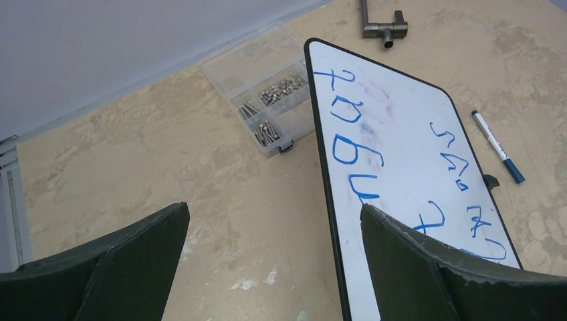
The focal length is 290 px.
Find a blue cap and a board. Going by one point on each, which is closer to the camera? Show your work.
Blue cap: pixel (513, 170), depth ~ 45.3 cm
Board: pixel (401, 154), depth ~ 35.7 cm
Comparison: 35.7 < 45.3
Answer: board
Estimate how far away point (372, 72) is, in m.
0.41
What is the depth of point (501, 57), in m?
0.56
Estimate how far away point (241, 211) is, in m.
0.47
